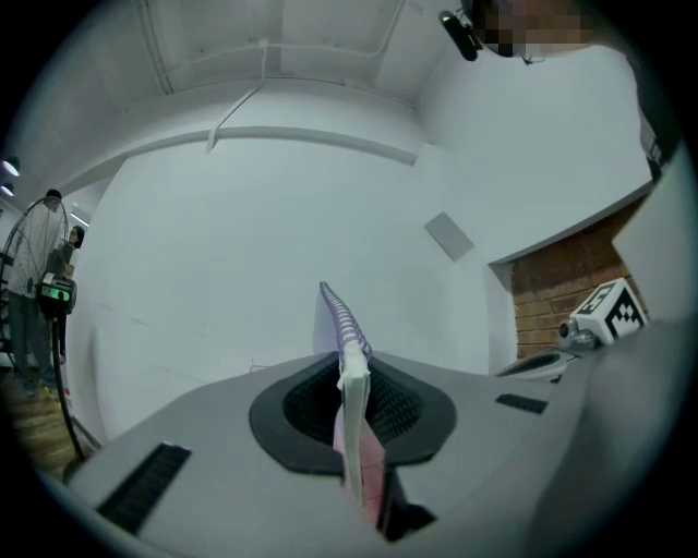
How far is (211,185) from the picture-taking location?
57.0cm

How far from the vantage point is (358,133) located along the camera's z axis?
0.77 meters

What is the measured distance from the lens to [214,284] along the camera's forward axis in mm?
486

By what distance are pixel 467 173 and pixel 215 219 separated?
1.21 meters

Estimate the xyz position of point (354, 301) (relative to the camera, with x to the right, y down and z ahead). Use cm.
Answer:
(2.5, 9.1, 58.4)

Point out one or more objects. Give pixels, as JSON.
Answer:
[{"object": "notebook", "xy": [347, 359]}]

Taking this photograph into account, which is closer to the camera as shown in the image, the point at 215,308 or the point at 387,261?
the point at 215,308

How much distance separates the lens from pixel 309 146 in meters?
0.74

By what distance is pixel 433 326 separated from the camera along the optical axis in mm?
628

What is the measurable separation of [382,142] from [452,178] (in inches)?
17.57

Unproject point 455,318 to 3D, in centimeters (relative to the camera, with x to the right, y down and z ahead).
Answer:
(48.6, 19.4, 65.6)

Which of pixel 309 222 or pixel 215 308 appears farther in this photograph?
pixel 309 222

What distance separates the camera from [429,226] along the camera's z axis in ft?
2.36

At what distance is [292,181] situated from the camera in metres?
0.66

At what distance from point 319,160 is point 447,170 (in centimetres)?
69.0

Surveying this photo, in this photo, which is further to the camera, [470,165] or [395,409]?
[470,165]

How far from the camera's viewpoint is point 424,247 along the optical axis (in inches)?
28.41

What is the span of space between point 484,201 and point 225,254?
110.4 centimetres
